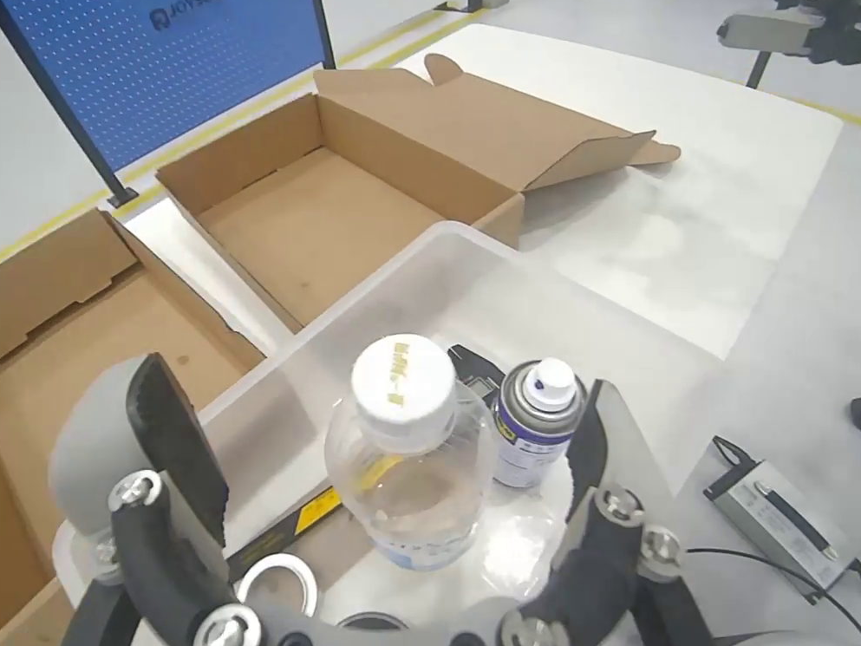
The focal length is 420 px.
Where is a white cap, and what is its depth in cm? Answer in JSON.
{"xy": [549, 388], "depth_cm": 18.4}
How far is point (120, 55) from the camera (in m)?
1.793
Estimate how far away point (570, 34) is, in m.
2.486
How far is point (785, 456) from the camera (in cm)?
91.3
